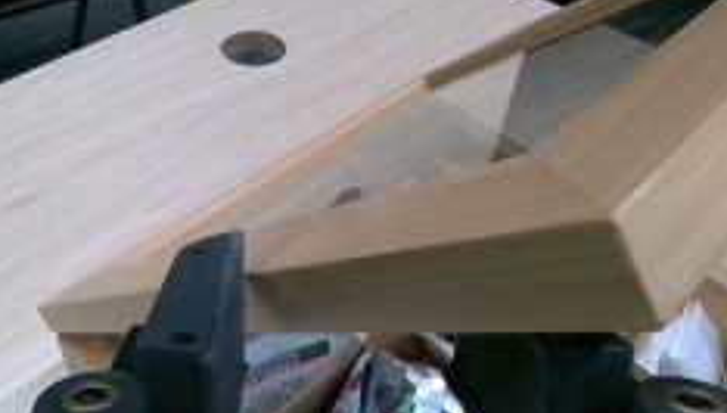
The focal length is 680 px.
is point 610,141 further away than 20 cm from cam No.
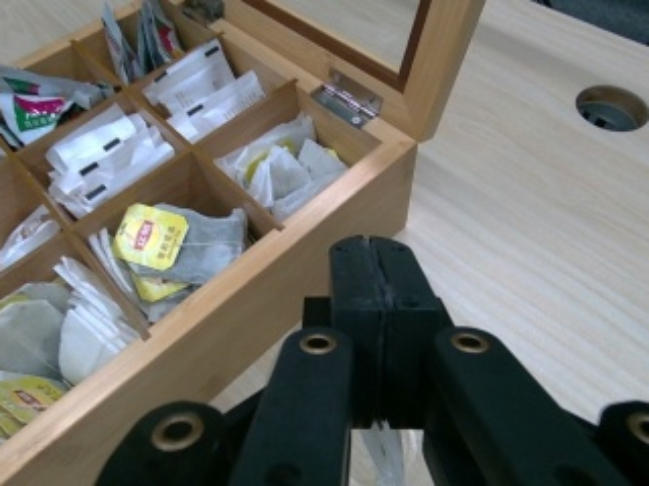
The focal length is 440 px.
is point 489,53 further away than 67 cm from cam No.
